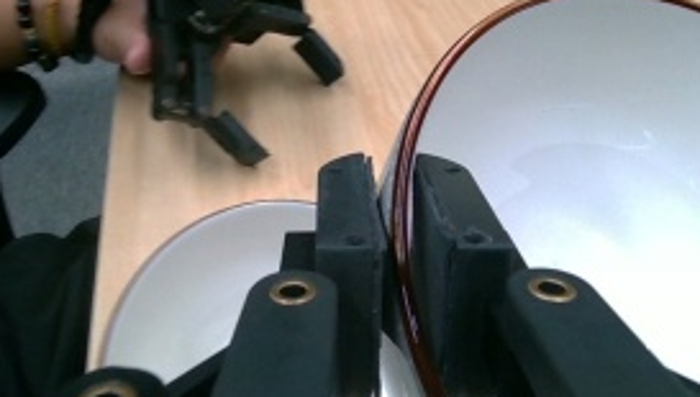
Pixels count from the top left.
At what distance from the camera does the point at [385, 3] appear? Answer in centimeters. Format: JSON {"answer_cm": 48.5}
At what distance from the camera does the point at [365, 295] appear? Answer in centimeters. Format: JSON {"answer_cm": 7.6}
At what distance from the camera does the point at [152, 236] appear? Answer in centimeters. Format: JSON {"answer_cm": 32.7}
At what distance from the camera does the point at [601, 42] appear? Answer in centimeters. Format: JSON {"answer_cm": 14.1}
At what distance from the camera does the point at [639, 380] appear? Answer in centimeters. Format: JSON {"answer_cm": 5.4}
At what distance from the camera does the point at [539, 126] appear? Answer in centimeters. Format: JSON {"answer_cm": 15.1}
